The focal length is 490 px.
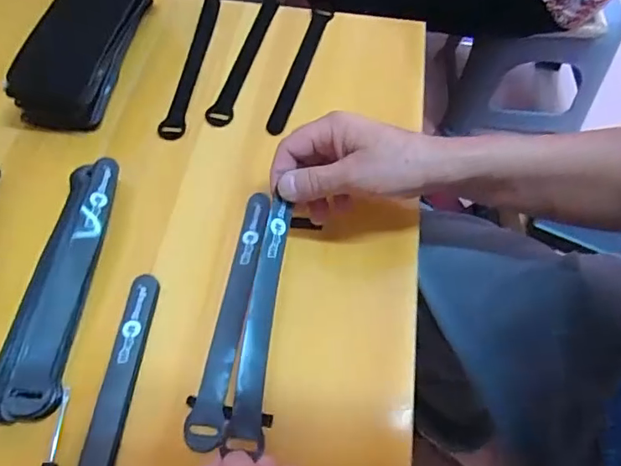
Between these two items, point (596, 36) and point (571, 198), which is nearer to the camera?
point (571, 198)

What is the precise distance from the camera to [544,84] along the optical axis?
4.151 feet

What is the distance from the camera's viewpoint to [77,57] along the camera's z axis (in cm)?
45.9

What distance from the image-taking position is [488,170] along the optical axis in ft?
1.148

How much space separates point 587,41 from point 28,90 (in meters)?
0.873

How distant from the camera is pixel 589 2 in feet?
2.361

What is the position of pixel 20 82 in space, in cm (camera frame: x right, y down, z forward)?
(-25.2, -13.3, 42.6)

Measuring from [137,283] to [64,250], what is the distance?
0.212 feet

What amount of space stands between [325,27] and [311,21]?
0.018m

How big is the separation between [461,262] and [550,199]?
10.3 centimetres

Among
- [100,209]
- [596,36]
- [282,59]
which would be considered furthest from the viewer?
[596,36]

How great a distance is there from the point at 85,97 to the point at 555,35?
75.5cm

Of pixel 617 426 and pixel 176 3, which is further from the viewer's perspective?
pixel 176 3

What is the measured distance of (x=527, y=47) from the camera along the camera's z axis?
83.3 cm

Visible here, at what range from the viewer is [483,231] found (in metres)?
0.478

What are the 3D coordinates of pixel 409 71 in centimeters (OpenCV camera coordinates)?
(12.6, -20.7, 60.5)

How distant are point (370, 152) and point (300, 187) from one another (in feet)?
0.195

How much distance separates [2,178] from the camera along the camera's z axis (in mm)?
441

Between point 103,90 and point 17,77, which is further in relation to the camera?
point 103,90

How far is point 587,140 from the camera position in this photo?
0.357 meters

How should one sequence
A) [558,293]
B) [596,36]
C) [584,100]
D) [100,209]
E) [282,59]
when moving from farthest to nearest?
[584,100], [596,36], [282,59], [558,293], [100,209]

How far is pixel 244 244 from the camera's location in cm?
41.5

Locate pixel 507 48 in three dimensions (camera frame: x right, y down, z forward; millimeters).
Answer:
(346, -326, 827)
